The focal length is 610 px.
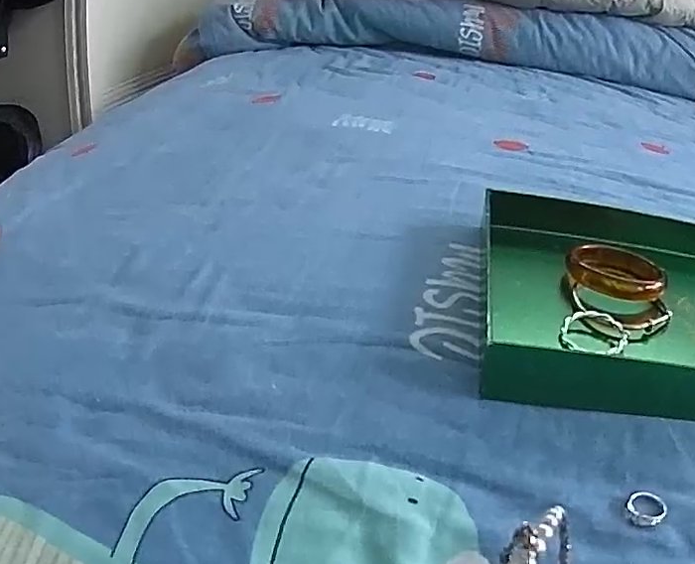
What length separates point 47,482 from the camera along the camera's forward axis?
272 mm

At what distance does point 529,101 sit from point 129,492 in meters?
0.874

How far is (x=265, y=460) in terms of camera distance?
27.5cm

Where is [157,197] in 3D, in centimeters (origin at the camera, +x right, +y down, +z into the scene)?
(-18.3, -8.7, 56.5)

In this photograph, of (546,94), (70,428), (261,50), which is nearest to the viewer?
(70,428)

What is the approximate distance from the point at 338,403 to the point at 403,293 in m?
0.109

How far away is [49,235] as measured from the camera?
0.520 metres

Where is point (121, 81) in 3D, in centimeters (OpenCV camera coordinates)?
(-60.8, -54.7, 148.1)

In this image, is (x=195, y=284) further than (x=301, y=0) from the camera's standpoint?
No

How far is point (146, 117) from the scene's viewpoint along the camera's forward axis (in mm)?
870

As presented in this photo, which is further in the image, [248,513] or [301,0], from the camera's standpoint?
[301,0]

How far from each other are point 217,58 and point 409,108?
0.684 meters

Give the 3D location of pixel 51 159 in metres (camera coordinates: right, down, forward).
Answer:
(-0.413, -0.188, 0.767)

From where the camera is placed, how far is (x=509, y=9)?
123.9cm

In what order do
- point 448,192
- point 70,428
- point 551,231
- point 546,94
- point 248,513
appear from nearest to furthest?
point 248,513
point 70,428
point 551,231
point 448,192
point 546,94

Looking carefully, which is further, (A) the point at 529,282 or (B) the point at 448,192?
(B) the point at 448,192

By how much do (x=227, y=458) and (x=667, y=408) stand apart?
226mm

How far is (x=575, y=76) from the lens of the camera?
120.5cm

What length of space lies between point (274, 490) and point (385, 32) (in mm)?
1236

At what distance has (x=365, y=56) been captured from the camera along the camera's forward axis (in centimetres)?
123.3

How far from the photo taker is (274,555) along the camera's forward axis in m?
0.233

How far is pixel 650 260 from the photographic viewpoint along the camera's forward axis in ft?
1.459

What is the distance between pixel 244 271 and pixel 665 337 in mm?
286
